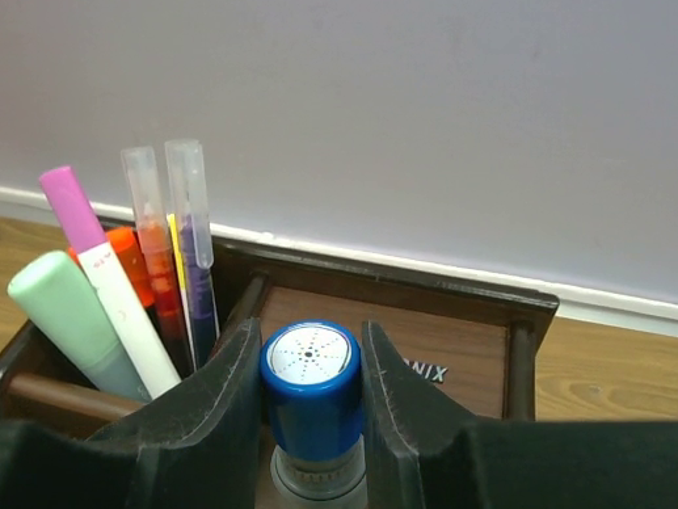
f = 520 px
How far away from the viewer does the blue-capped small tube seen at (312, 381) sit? 11.2 cm
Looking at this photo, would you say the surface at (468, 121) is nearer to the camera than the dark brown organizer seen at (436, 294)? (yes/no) No
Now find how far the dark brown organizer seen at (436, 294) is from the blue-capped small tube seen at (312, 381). 9.0 cm
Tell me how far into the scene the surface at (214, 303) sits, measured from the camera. 20.0 cm
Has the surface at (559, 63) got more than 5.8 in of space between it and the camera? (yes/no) Yes
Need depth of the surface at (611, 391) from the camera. 32.0 cm
